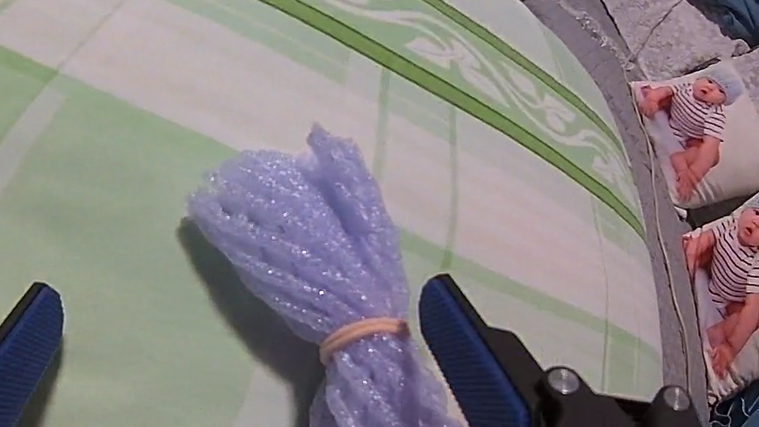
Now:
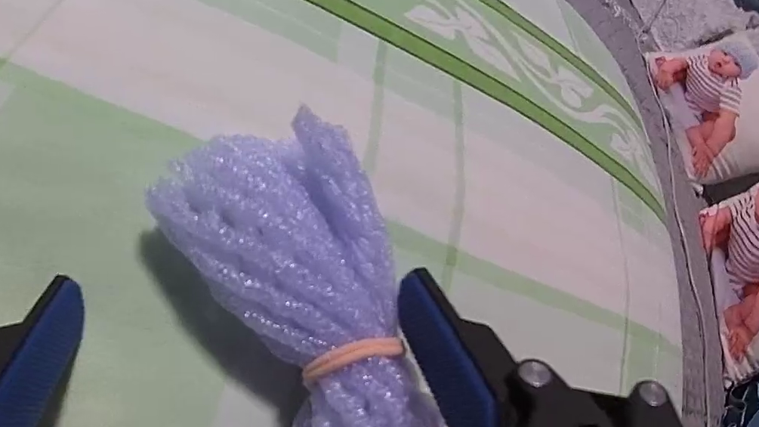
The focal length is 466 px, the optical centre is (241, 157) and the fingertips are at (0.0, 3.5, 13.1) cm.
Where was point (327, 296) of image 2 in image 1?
[338, 281]
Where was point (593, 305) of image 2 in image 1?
[576, 309]
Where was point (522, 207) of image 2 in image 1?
[509, 218]
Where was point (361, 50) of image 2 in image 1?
[366, 75]
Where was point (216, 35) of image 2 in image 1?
[241, 58]
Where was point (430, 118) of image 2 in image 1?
[427, 137]
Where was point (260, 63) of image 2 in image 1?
[280, 84]
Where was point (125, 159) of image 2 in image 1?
[165, 163]
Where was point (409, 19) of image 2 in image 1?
[409, 49]
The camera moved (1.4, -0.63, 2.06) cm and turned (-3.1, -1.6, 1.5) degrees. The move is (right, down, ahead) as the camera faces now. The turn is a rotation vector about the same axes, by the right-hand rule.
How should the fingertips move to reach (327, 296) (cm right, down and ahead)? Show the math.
Match in image 1: (338, 281)
Lens distortion: small
With the camera's turn undone = (338, 281) rotated by (3.1, 1.6, -1.5) degrees = (353, 252)
Shift in y = 252 - 296 = -44 px
Pixels from centre = 252 - 157 = 95 px
Depth = (focal length · move down - pixels from centre · move ahead) / shift = (466 · (-0.63) - 95 · 2.06) / (-44) = (-293.58 - 195.7) / (-44) = -489.28 / (-44) = 11.1 cm
Right of the camera ≈ 2.2 cm
Down from the camera ≈ 3.5 cm
Offset = (right, down, depth) - fingertips = (2.2, 3.5, 11.1) - (0.0, 3.5, 13.1) = (2.2, 0.0, -2.0) cm
Between the fingers? maybe
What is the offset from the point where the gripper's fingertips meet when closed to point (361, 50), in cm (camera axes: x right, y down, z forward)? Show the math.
Match in image 1: (366, 75)
Lens distortion: small
With the camera's turn undone = (366, 75) rotated by (3.1, 1.6, -1.5) degrees = (379, 44)
Shift in x = 379 - 361 = 18 px
Pixels from centre = 379 - 241 = 138 px
Depth = (focal length · move right - pixels from centre · move ahead) / shift = (466 · 1.4 - 138 · 2.06) / 18 = (652.4 - 284.28) / 18 = 368.12 / 18 = 20.5 cm
Right of the camera ≈ 5.5 cm
Down from the camera ≈ -4.9 cm
Offset = (right, down, depth) - fingertips = (5.5, -4.9, 20.5) - (0.0, 3.5, 13.1) = (5.5, -8.4, 7.4) cm
Between the fingers? no
